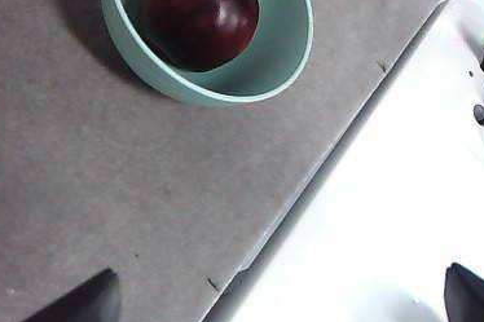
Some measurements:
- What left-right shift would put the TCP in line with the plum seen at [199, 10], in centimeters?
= left by 4.4
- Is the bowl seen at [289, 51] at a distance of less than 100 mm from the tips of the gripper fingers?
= No
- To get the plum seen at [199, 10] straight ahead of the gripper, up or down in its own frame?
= up
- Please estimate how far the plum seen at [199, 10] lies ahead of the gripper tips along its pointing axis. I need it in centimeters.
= 19.6
